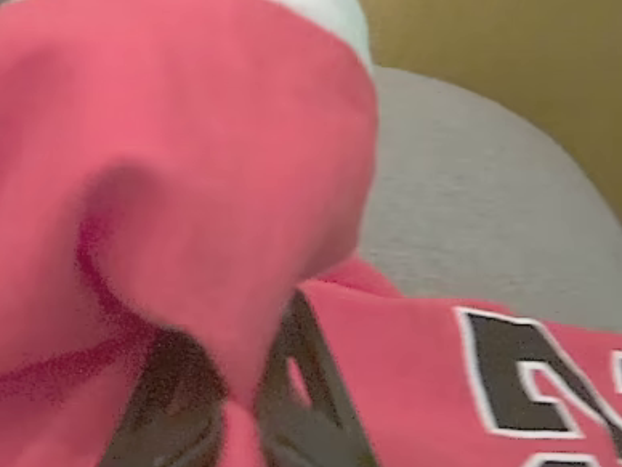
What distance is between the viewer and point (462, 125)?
375 mm

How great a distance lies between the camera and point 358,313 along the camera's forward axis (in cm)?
21.8

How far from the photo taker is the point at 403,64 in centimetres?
47.4

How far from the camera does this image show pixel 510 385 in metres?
0.225

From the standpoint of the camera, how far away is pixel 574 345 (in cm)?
25.2

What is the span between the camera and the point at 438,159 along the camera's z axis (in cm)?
34.3

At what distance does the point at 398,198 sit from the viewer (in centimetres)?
30.9

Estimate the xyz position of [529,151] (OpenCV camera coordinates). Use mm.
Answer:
(102, -38, 384)

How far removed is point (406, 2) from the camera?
45.7 centimetres

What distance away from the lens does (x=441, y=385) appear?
0.215 m
